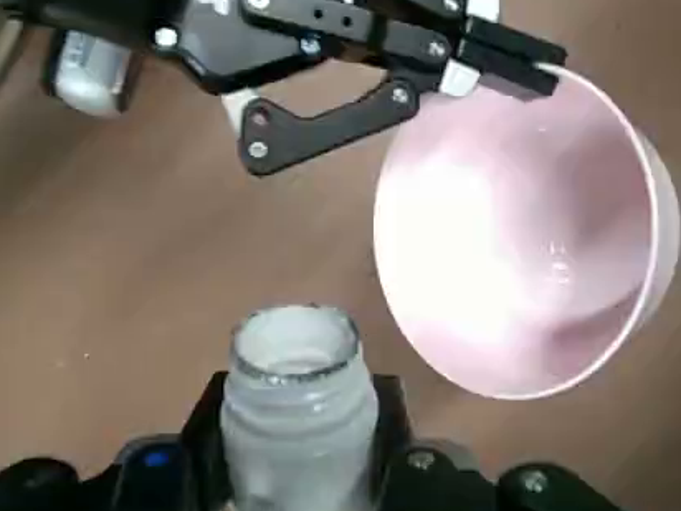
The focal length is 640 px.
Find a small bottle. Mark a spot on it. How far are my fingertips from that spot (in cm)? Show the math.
Where the fingertips would meet: at (309, 405), depth ≈ 15.6 cm
Small bottle: at (298, 419), depth ≈ 12.1 cm
Ahead = object depth − fingertip depth = 12.1 − 15.6 = -3.5 cm
Right of the fingertips ≈ 0.0 cm
Down from the fingertips ≈ -0.9 cm
Total distance = √(ahead² + right² + down²) = √((-3.5)² + 0.0² + (-0.9)²) = 3.6 cm
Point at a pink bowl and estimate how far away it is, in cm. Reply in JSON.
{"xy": [526, 217], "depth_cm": 28.6}
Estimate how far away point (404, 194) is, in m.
0.283
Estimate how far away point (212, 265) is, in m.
0.483
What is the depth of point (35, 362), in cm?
51.1
